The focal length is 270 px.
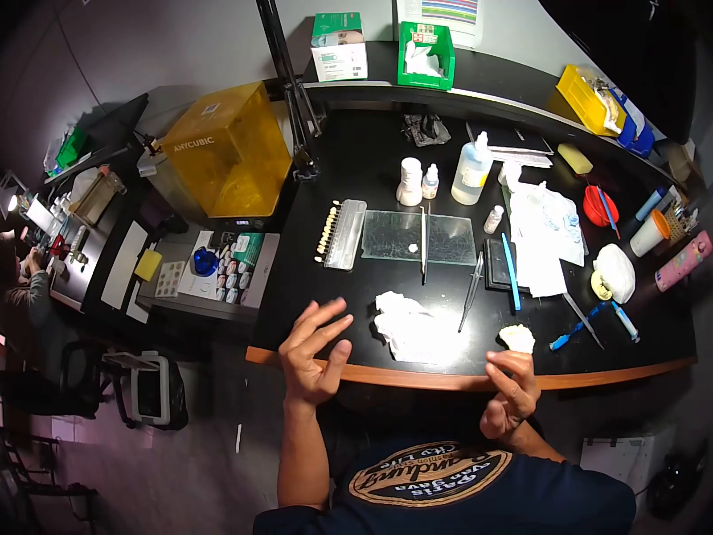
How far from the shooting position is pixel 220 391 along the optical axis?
105.6cm

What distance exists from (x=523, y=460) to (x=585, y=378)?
0.210 m

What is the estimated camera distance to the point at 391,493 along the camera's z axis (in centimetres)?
22.9

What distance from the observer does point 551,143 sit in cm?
55.1

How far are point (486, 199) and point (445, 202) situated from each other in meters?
0.091

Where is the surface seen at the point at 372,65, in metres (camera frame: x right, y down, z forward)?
(0.033, -0.407, 0.442)

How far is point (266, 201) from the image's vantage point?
25.80 inches

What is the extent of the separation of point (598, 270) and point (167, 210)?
47.91 inches

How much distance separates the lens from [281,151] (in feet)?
2.281

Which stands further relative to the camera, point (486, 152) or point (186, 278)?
point (186, 278)

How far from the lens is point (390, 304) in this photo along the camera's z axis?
0.397m

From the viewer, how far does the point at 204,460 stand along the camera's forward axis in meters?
0.851

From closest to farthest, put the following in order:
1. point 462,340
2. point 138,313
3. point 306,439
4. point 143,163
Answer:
point 306,439, point 462,340, point 143,163, point 138,313

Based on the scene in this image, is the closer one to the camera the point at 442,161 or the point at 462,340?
the point at 462,340

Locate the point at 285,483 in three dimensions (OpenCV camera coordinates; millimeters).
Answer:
(-110, 332, 314)

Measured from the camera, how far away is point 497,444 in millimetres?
308

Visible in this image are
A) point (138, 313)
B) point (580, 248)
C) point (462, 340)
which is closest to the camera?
point (462, 340)

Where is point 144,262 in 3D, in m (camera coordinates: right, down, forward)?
(-0.715, -0.024, 0.718)

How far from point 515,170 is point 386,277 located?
0.372 meters

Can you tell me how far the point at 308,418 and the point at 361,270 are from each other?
24.4 cm

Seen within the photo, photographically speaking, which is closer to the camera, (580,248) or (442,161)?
(580,248)

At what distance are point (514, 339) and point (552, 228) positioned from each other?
0.856 ft

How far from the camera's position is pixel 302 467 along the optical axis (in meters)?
0.316
